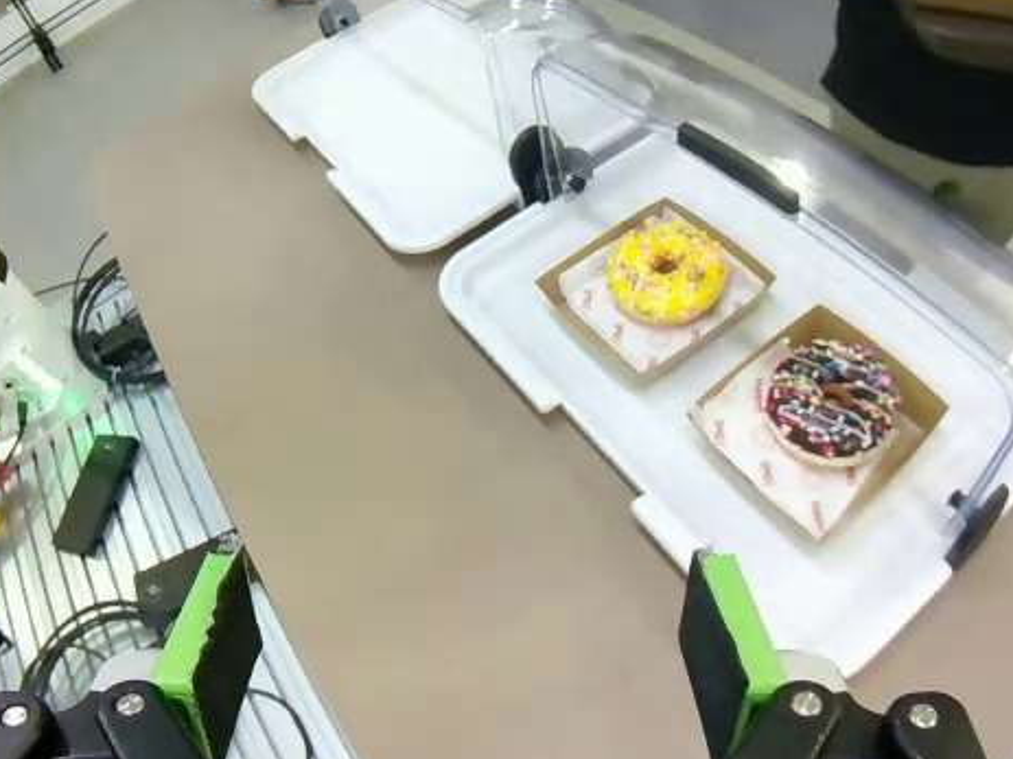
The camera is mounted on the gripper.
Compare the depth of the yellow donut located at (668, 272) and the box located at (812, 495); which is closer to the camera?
the box

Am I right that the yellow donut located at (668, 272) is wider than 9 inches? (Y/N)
N

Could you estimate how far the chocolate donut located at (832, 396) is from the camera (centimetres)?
48.4 centimetres

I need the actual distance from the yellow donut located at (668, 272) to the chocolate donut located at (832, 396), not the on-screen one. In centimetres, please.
17.1 centimetres

